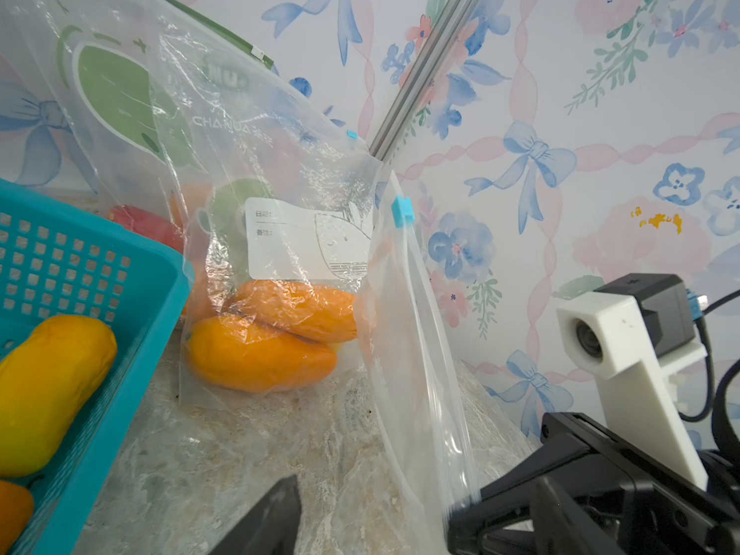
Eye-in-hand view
Distance from the claw tips to the yellow mango at (32, 396) is estimated at 11.3 inches.
